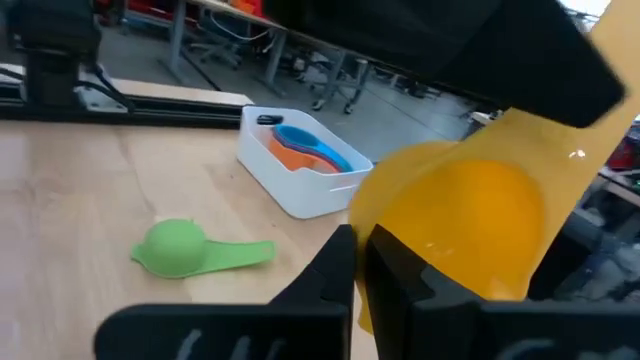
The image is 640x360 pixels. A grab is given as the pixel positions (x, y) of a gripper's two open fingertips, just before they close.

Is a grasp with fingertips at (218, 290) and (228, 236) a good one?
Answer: No

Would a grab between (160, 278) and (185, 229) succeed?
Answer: Yes

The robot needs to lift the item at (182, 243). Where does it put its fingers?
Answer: [[131, 237], [213, 271]]

